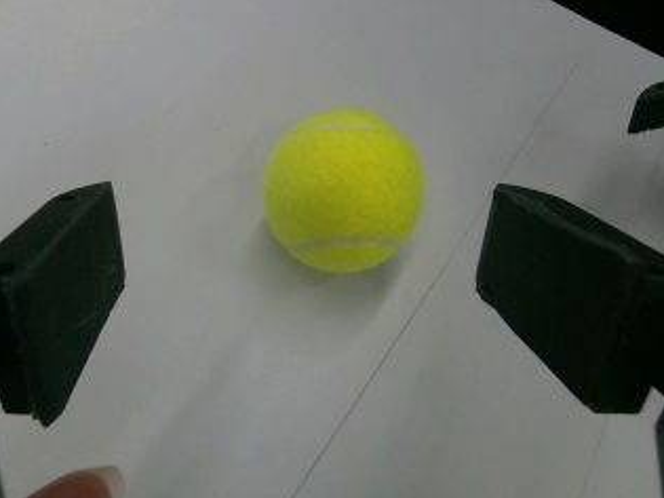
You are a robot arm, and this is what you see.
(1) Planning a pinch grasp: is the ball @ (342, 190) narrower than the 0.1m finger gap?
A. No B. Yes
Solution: B
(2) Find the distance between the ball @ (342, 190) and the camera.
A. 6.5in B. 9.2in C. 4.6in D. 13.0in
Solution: A
